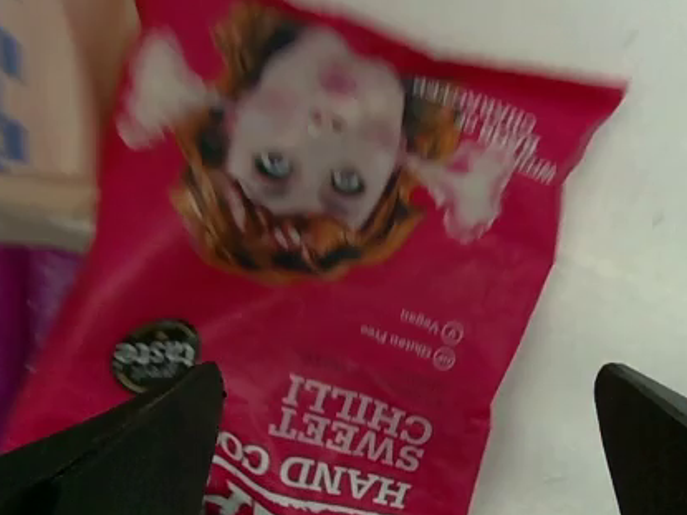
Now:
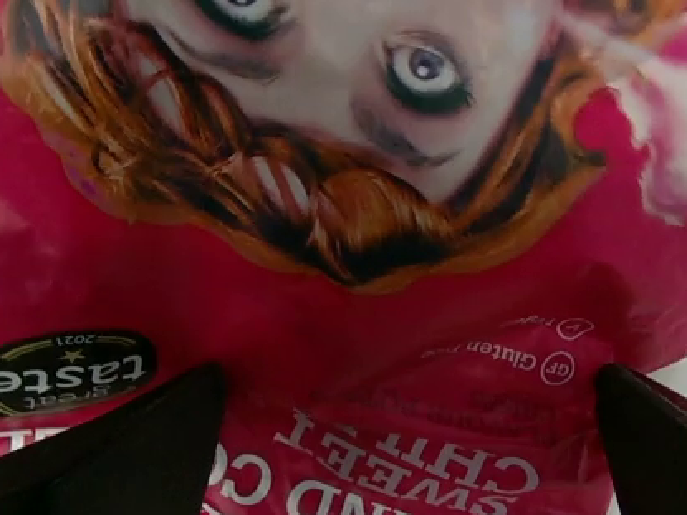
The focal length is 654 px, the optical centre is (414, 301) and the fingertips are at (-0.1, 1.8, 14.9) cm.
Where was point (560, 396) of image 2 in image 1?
[444, 375]
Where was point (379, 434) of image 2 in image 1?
[338, 404]
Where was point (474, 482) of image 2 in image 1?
[395, 432]
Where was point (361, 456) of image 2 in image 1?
[327, 424]
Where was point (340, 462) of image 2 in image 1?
[314, 432]
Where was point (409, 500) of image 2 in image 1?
[358, 456]
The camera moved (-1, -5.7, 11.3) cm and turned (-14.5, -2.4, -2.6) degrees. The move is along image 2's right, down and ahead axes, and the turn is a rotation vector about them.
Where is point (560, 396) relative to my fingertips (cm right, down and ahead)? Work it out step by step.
In image 1: (444, 375)
Lens distortion: small
Corrected for the turn = (444, 375) rotated by (14.5, 2.4, 2.6) degrees = (472, 211)
Shift in y = 211 - 396 = -185 px
Pixels from centre = 211 - 301 = -90 px
Depth = (focal length · move down - pixels from centre · move ahead) / shift = (654 · (-5.7) - (-90) · 11.3) / (-185) = (-3727.8 - (-1017)) / (-185) = -2710.8 / (-185) = 14.7 cm
Right of the camera = (x - centre x) · depth / focal length = (560 - 414) · 14.7 / 654 = 3.3 cm
Down from the camera = (y - centre y) · depth / focal length = (396 - 301) · 14.7 / 654 = 2.1 cm
From the fingertips = (right, down, depth) - fingertips = (3.3, 2.1, 14.7) - (-0.1, 1.8, 14.9) = (3.4, 0.3, -0.2) cm
Between the fingers? maybe
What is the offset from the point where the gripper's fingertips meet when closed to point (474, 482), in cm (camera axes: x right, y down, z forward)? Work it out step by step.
In image 1: (395, 432)
Lens distortion: small
Corrected for the turn = (395, 432) rotated by (14.5, 2.4, 2.6) degrees = (421, 264)
Shift in y = 264 - 482 = -218 px
Pixels from centre = 264 - 301 = -37 px
Depth = (focal length · move down - pixels from centre · move ahead) / shift = (654 · (-5.7) - (-37) · 11.3) / (-218) = (-3727.8 - (-418.1)) / (-218) = -3309.7 / (-218) = 15.2 cm
Right of the camera = (x - centre x) · depth / focal length = (474 - 414) · 15.2 / 654 = 1.4 cm
Down from the camera = (y - centre y) · depth / focal length = (482 - 301) · 15.2 / 654 = 4.2 cm
From the fingertips = (right, down, depth) - fingertips = (1.4, 4.2, 15.2) - (-0.1, 1.8, 14.9) = (1.5, 2.4, 0.3) cm
Between the fingers? maybe
